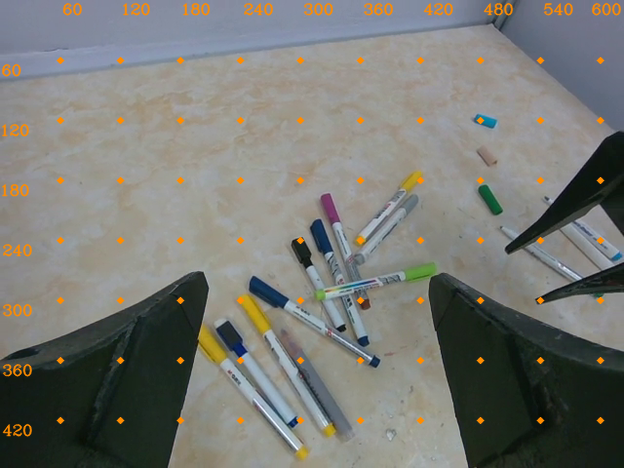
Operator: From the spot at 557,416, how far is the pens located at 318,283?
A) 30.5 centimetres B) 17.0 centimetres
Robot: A)
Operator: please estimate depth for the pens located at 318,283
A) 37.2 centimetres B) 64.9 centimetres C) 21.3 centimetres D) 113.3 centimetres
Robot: A)
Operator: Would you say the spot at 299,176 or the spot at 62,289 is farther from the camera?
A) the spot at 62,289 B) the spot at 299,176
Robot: B)
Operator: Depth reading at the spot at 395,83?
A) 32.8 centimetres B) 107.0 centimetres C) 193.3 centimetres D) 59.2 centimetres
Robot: D)
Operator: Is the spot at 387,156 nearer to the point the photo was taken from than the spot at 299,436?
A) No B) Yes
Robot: A)
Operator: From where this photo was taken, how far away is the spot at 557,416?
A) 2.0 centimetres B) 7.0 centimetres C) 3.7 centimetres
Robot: B)
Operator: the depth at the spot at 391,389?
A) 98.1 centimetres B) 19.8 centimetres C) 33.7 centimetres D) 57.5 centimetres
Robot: C)
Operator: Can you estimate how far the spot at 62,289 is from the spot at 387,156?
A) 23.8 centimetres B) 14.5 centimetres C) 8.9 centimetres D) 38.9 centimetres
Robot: D)
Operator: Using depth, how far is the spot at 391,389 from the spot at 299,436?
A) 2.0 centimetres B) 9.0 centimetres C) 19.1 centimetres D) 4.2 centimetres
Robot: B)
